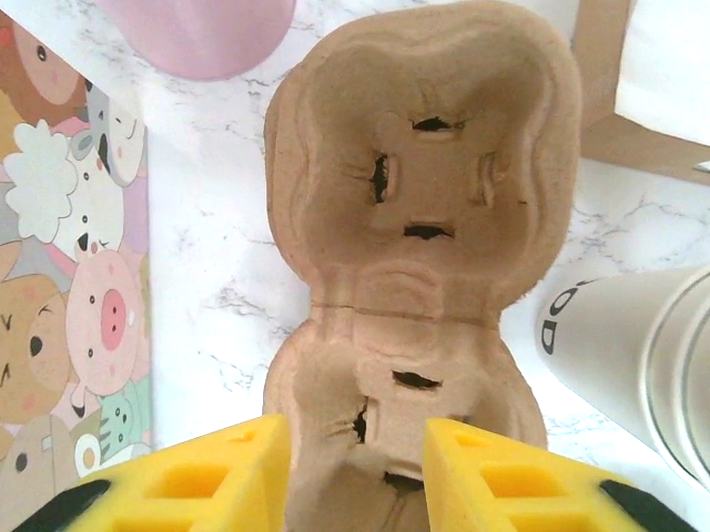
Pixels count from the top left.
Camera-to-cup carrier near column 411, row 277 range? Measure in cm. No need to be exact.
Roughly 15 cm
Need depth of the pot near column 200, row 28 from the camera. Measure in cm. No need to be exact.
Roughly 20 cm
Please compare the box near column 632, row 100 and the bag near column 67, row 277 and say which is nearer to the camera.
The bag
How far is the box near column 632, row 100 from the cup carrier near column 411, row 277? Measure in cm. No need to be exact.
Roughly 15 cm
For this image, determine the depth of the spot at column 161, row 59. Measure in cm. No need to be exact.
Roughly 23 cm
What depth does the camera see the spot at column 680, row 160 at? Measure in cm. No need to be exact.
Roughly 23 cm
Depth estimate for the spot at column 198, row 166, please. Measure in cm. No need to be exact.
Roughly 25 cm
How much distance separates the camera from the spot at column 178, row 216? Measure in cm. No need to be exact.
Roughly 25 cm
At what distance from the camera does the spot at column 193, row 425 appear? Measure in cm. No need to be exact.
Roughly 25 cm
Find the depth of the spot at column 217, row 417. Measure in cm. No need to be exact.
Roughly 25 cm
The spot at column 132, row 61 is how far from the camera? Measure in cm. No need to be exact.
Roughly 25 cm
